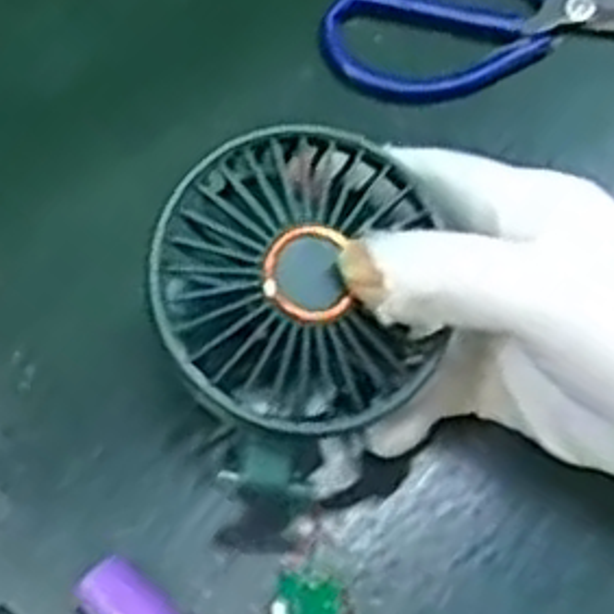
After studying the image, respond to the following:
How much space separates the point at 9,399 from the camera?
1.415 feet

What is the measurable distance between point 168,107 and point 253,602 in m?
0.171

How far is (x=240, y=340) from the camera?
0.394m

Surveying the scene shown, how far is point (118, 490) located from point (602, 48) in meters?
0.231

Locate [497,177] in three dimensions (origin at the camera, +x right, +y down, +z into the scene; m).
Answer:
(0.057, -0.039, 0.396)

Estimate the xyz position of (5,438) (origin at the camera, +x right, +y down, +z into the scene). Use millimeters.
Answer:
(-98, 43, 428)

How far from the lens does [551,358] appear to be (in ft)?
1.187

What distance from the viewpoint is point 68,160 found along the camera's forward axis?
17.97 inches

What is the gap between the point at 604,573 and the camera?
42.3cm

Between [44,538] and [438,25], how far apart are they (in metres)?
0.229

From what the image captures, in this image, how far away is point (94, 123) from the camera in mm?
459

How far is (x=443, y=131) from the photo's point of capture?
467 mm

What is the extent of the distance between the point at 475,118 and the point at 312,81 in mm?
59

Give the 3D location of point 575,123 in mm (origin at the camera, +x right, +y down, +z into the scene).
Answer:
(95, -65, 465)

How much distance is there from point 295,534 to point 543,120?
0.560 feet

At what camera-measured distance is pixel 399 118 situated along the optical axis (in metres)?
0.469

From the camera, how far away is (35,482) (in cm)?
42.4
